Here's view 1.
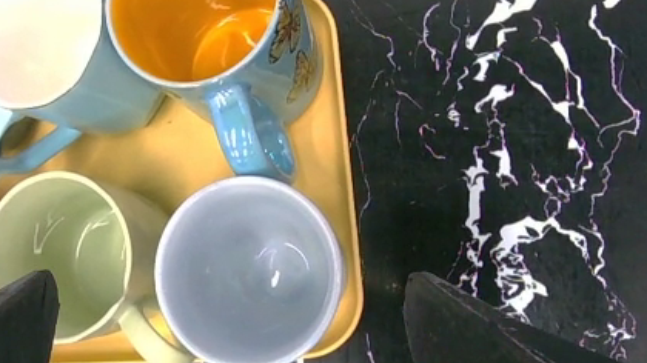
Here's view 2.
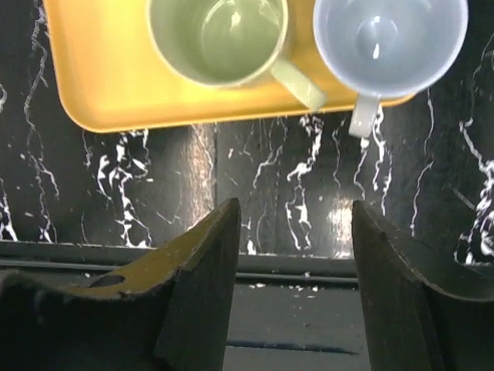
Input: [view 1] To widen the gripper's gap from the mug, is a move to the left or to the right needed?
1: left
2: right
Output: 2
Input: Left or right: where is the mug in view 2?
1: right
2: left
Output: 1
